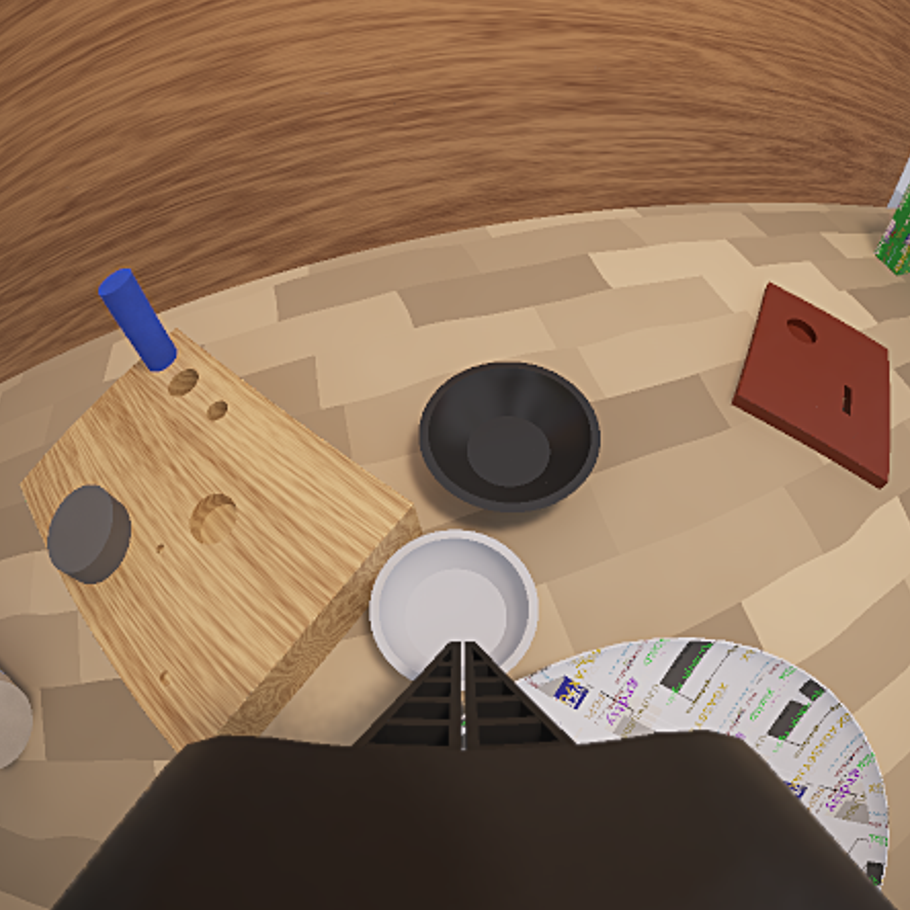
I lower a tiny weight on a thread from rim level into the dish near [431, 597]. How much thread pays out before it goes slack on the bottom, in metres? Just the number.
0.018

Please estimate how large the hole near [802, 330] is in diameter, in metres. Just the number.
0.026

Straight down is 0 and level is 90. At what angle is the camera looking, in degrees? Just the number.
32

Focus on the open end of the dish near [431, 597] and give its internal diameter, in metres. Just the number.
0.062

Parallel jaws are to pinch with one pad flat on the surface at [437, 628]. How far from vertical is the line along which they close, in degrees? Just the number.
0

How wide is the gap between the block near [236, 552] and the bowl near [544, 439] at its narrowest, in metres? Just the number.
0.019

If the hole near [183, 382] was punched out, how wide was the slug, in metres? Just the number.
0.020

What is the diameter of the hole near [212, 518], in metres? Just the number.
0.025

